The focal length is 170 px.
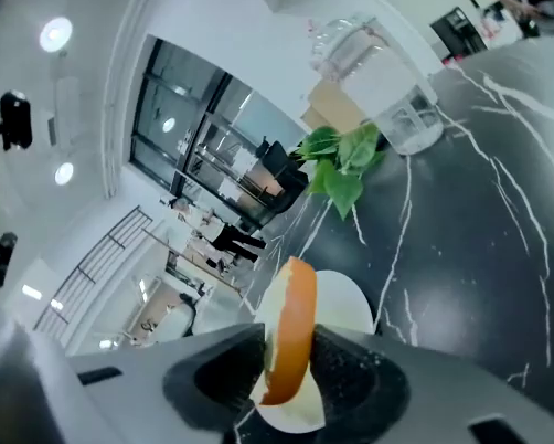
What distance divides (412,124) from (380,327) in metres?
0.215

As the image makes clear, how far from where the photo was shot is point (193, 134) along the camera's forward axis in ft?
10.559

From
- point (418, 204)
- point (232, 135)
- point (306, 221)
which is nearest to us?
point (418, 204)

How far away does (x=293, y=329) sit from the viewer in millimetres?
80

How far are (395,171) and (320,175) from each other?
11.9 cm

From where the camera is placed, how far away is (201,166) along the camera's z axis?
365.7 centimetres

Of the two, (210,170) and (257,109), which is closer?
(257,109)

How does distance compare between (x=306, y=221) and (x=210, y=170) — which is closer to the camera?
(x=306, y=221)

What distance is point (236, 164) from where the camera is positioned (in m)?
3.549

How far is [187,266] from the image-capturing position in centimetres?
439.5

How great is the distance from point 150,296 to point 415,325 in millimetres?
5813

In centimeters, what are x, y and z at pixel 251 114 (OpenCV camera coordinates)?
(-48.7, -203.1, 289.4)

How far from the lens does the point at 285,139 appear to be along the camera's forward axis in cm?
305.4

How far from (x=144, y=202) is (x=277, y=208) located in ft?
14.073

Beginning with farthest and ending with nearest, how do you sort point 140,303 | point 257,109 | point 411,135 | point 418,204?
point 140,303 > point 257,109 > point 411,135 > point 418,204

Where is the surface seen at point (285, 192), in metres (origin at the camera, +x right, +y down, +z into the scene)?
(0.108, -0.386, 2.190)

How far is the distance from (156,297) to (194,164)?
12.972ft

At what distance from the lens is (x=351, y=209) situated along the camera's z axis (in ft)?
0.730

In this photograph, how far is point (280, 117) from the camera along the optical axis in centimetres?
280.8

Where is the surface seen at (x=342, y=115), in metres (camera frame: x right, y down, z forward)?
(0.959, -1.610, 2.214)

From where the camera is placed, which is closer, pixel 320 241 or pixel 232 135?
pixel 320 241

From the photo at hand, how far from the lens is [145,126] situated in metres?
3.336
